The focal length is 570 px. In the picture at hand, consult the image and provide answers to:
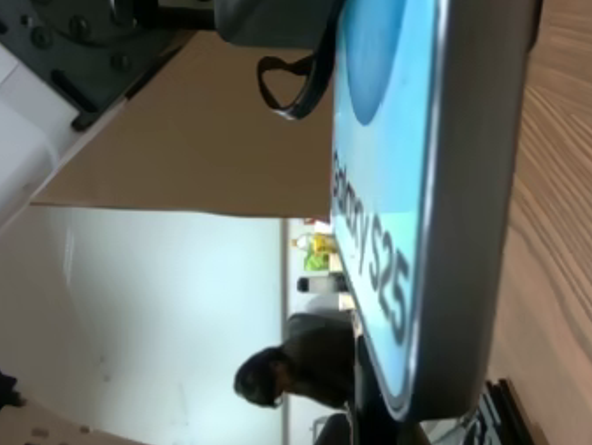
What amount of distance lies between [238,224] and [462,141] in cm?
283.8

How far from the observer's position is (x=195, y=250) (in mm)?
2947

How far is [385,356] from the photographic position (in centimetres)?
5.7

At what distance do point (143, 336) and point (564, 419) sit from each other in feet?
9.865

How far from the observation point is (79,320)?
318.9 centimetres

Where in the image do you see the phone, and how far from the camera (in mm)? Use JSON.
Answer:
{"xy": [454, 125], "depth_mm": 42}

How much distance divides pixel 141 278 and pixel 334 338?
1.095 meters

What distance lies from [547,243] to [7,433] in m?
0.345

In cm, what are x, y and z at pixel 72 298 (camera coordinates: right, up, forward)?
(-114.8, -39.8, 315.8)

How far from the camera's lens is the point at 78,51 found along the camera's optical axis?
0.649 ft

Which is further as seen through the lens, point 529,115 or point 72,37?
point 529,115

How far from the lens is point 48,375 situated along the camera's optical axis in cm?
326.9

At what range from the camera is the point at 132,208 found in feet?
2.914

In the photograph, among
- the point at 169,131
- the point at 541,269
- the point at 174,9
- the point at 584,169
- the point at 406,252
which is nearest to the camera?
the point at 406,252

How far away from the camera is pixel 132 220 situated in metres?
2.968

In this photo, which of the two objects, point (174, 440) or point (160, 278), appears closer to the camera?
point (160, 278)

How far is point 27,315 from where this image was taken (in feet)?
10.470

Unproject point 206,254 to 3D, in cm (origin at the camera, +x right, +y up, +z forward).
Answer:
(-43.3, -16.0, 294.3)
